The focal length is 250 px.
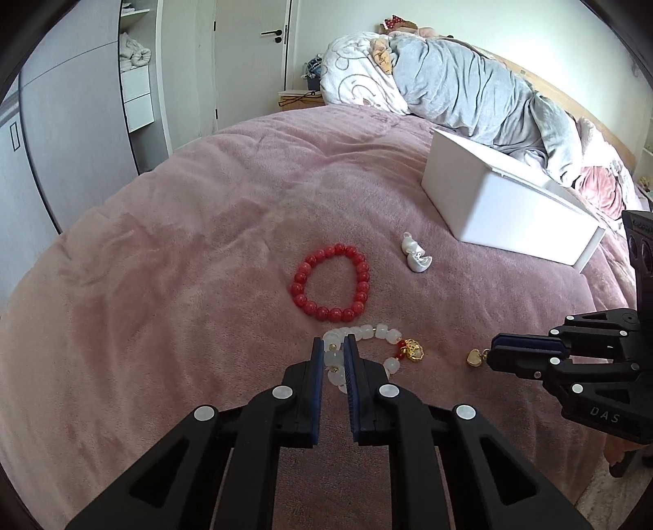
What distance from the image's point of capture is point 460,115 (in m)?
0.69

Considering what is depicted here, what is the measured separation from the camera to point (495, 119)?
0.64 metres

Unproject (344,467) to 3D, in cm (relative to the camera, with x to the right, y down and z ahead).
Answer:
(0.8, 10.1, 10.9)

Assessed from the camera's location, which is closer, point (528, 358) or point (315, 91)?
point (528, 358)

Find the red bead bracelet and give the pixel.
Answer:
[332,287]

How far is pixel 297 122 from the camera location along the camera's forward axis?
0.39 metres

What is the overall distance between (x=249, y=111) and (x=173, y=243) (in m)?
2.13

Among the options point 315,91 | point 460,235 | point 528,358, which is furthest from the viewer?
point 315,91

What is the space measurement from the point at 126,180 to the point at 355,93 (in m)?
1.28

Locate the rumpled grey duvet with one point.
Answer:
(469, 89)

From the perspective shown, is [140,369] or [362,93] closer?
[140,369]

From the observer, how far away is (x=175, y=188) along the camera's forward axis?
0.24m

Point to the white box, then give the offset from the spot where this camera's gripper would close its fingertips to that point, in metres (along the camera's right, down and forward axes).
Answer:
[502, 212], offset (0.193, -0.112, 0.093)

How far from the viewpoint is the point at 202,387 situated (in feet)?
0.41

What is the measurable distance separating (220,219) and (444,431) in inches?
9.44

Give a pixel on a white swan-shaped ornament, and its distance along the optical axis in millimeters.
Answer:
[416,257], 224 millimeters

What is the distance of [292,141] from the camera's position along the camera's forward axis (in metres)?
0.34

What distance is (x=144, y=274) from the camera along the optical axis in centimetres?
16.3

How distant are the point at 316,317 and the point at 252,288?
0.05 m

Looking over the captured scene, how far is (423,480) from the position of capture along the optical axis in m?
0.04

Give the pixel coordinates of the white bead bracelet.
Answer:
[377,338]

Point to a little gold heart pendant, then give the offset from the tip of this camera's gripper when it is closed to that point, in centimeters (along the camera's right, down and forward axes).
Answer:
(473, 357), offset (11.1, 2.3, 3.2)

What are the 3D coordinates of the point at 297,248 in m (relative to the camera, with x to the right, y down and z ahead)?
(-0.027, -0.029, 0.214)
